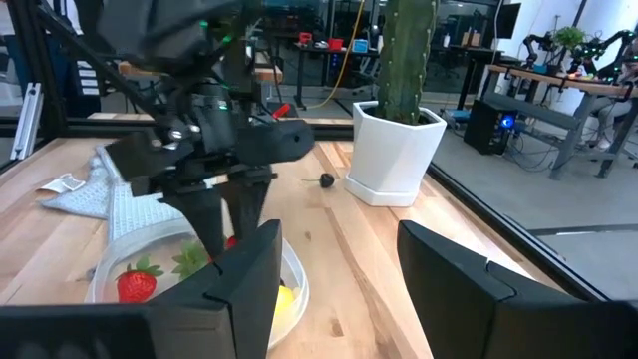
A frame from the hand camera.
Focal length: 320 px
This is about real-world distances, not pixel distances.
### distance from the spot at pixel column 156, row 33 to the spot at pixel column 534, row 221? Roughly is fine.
246cm

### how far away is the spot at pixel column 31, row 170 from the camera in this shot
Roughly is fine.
49cm

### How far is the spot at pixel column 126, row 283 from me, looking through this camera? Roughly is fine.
28cm

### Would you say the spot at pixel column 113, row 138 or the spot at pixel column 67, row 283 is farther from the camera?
The spot at pixel column 113, row 138

